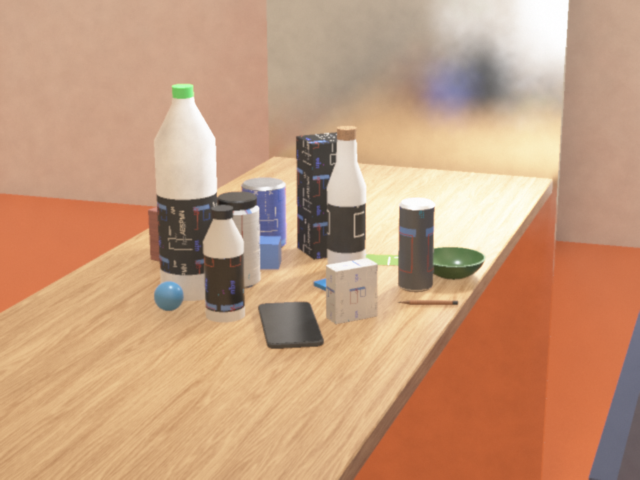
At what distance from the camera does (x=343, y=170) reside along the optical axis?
1.795 metres

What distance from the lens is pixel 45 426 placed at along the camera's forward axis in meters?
1.345

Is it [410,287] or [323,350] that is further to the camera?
[410,287]

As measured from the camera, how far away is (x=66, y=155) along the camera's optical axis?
5667 mm

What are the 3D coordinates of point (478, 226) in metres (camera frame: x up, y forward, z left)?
(0.024, 2.097, -0.282)

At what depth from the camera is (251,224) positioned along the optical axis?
1.759 m

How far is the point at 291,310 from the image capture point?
5.496 feet

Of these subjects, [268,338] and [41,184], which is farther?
[41,184]

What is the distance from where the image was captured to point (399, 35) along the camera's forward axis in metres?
2.446

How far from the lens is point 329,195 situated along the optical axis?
1.811m

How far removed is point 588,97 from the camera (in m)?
4.834

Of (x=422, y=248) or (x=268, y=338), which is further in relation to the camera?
(x=422, y=248)

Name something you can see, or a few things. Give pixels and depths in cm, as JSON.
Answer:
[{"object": "box", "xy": [351, 291], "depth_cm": 164.1}, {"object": "bowl", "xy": [456, 262], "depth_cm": 187.4}]

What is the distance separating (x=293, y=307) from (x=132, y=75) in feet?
12.911

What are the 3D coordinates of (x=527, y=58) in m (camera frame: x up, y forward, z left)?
(0.364, 2.368, -0.416)

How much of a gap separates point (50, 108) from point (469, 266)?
4169 mm

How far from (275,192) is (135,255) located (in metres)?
0.254

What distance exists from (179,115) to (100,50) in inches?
154.49
